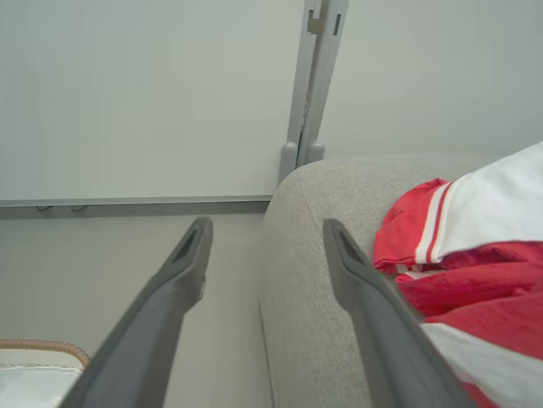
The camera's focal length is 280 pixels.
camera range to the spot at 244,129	63 centimeters
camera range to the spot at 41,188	63 centimeters
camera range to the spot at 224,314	56 centimeters
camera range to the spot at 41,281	57 centimeters
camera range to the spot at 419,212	24 centimeters
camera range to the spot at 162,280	8 centimeters
